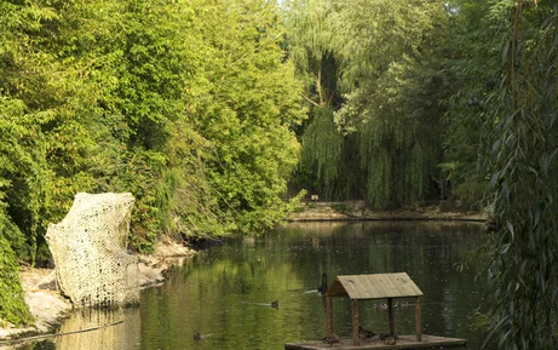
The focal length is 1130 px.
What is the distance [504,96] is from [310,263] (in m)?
36.1

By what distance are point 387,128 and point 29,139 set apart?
3948 cm

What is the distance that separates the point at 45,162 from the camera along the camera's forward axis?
30983mm

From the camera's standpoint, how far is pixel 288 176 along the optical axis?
221 feet

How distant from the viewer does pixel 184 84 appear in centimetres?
4509

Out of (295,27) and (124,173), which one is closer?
(124,173)

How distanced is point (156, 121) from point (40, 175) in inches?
552

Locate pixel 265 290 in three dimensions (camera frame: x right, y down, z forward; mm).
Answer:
(-426, 3681, 36134)

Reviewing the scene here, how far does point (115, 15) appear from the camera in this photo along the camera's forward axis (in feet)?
132

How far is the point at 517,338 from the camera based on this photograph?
9085mm

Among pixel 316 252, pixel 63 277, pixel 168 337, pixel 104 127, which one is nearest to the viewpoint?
pixel 168 337

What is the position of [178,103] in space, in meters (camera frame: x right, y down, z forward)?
(-4.01, -2.85, 45.11)

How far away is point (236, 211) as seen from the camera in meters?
53.4

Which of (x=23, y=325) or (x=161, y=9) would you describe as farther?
(x=161, y=9)

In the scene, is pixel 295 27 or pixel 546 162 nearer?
pixel 546 162

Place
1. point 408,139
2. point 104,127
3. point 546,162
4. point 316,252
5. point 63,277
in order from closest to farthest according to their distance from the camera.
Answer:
point 546,162 → point 63,277 → point 104,127 → point 316,252 → point 408,139

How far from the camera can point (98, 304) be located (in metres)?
31.5

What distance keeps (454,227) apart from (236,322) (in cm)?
3867

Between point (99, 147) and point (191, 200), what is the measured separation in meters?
10.1

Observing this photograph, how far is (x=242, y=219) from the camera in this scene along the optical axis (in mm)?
53565

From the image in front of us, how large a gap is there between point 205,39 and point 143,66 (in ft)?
47.6

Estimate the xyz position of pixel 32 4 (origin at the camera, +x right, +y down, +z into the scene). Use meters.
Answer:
(-7.11, -4.91, 32.60)

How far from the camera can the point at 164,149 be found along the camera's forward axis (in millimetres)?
46577
